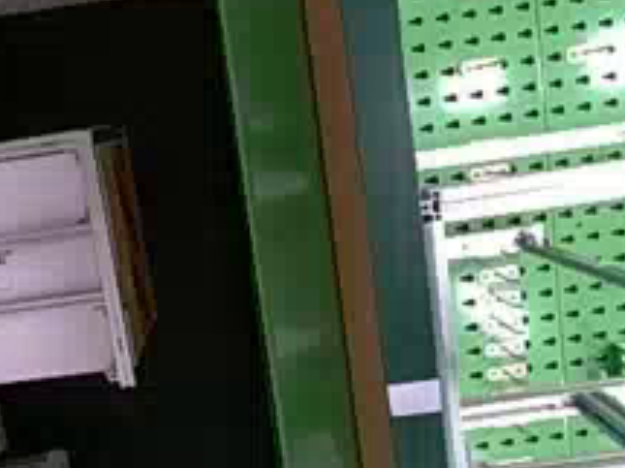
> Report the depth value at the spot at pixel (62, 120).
around 118.3 centimetres
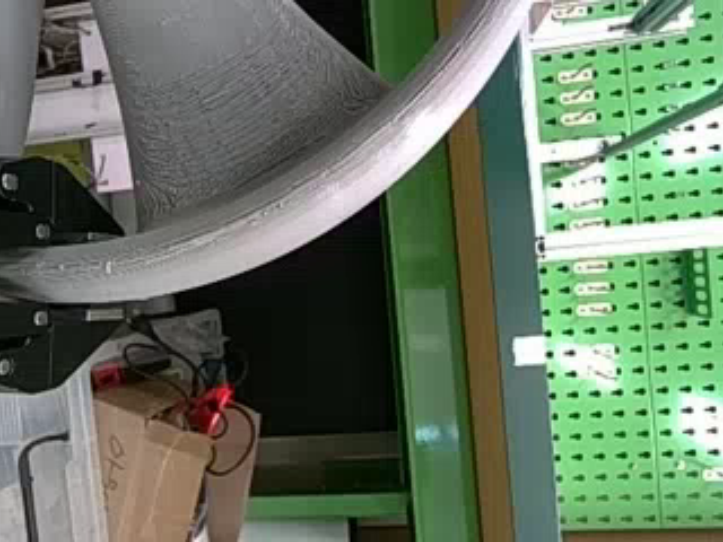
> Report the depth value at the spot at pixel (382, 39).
around 46.6 centimetres
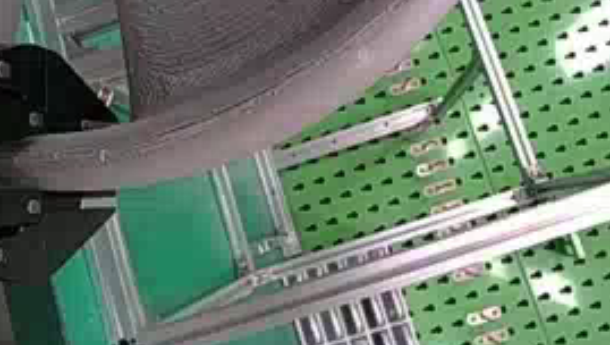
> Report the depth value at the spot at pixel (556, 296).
around 107.8 centimetres
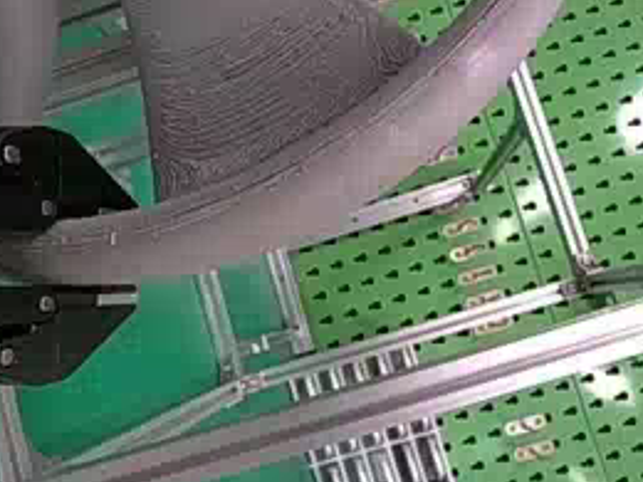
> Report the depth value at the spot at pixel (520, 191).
around 102.2 centimetres
